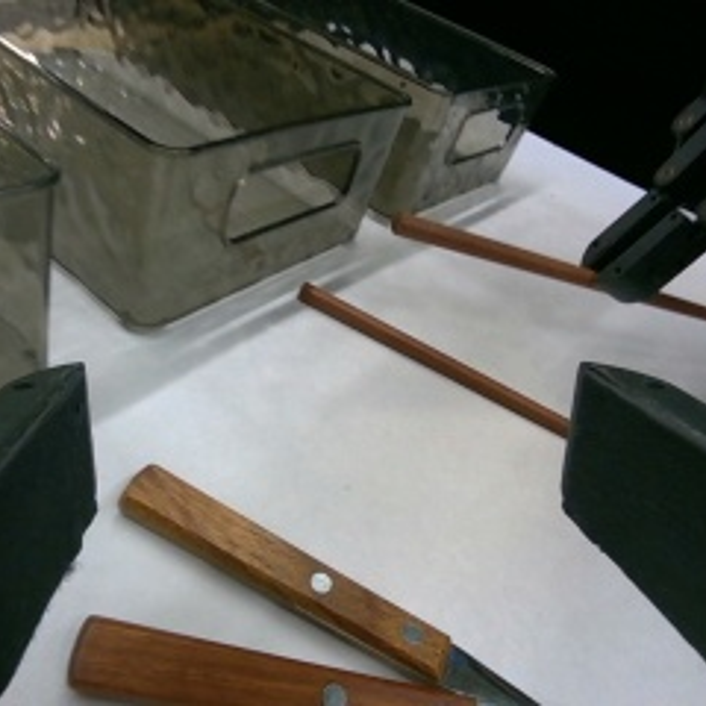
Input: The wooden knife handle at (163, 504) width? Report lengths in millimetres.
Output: 14 millimetres.
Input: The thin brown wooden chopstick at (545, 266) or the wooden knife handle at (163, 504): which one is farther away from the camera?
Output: The thin brown wooden chopstick.
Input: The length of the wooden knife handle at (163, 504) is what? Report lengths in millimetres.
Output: 97 millimetres.
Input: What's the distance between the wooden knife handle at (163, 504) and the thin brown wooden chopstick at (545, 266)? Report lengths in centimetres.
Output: 19 centimetres.
